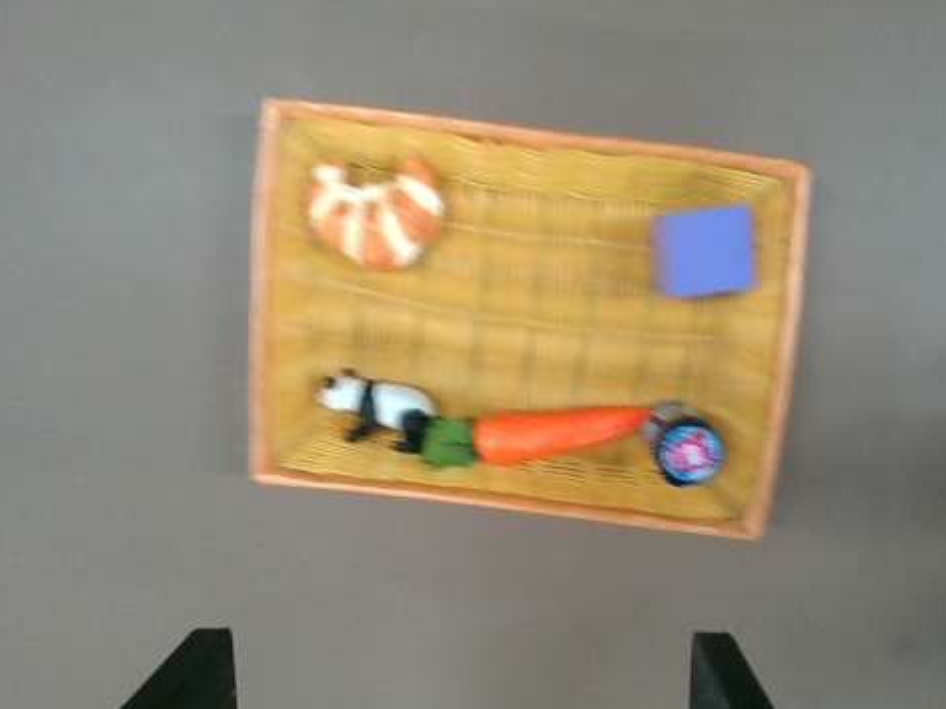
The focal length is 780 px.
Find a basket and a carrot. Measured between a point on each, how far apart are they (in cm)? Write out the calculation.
Basket: pixel (530, 307), depth ~ 63.1 cm
Carrot: pixel (520, 435), depth ~ 61.7 cm
Gap across the image ~ 10.3 cm
Depth gap = 63.1 - 61.7 = 1.4 cm
Total distance = sqrt(gap across the image**2 + depth gap**2) = sqrt(10.3**2 + 1.4**2) = 10.4 cm
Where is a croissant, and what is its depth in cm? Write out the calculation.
Pixel: (381, 225)
Edges: (309, 219), (443, 209)
Size in the image = sqrt((443 - 309)**2 + (219 - 209)**2) = 134 px
True size ~ 10.1 cm
Depth = focal length * true size / size in the image = 780 * 10.1 / 134 = 58.8 cm
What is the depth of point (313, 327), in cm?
62.7
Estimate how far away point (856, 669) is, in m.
0.68
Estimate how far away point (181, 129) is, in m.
0.62
